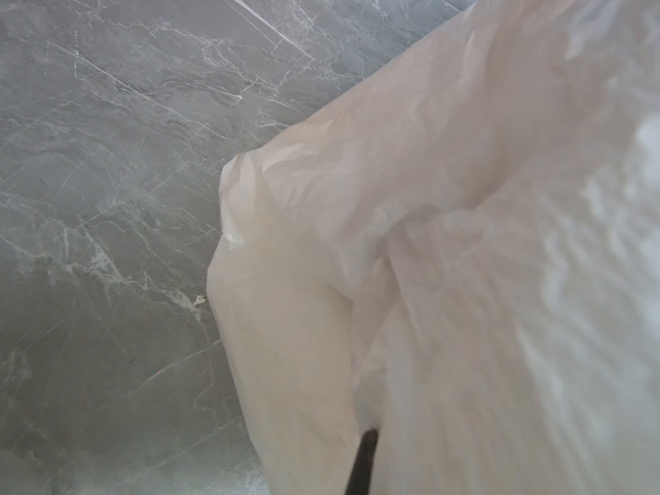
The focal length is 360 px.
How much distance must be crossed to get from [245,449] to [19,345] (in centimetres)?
15.4

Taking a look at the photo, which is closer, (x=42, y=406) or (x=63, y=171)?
(x=42, y=406)

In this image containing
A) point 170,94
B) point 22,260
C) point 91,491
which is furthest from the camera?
point 170,94

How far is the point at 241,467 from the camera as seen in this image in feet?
0.789

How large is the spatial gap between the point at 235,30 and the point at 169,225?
0.168 m

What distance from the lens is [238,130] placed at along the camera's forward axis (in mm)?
299

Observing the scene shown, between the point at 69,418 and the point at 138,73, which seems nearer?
the point at 69,418

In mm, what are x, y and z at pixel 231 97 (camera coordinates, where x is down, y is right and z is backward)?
(-113, -76, -307)

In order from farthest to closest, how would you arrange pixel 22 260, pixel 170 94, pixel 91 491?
pixel 170 94
pixel 22 260
pixel 91 491

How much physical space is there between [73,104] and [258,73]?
0.137 meters

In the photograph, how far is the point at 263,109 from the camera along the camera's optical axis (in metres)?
0.304

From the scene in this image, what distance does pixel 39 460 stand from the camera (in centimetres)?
24.4

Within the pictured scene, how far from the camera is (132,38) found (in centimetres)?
32.0

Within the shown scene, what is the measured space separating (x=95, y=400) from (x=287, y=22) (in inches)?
11.99

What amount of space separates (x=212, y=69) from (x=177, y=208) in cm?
11.5

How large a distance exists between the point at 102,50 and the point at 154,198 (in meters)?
0.127

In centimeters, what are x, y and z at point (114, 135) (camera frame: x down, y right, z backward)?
(-7.9, -15.7, -29.8)

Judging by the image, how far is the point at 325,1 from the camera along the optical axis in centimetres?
33.4

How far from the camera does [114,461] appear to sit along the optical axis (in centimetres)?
24.3

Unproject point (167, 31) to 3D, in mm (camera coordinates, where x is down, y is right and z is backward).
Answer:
(-167, -130, -322)

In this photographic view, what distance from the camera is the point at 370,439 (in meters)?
0.077

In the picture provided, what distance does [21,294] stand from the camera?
269mm
